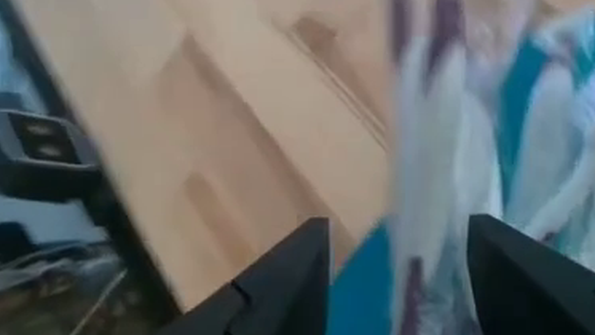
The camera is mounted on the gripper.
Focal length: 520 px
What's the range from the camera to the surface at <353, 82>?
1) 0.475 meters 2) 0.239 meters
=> 2
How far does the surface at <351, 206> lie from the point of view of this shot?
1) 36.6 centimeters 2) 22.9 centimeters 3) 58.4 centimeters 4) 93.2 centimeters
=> 2
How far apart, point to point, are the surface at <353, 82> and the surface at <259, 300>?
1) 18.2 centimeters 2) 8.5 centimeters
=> 1
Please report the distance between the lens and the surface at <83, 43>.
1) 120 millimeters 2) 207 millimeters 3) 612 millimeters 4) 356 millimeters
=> 4
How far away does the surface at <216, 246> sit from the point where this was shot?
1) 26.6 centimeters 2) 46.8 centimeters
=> 1
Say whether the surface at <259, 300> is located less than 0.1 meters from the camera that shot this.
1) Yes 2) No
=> 1
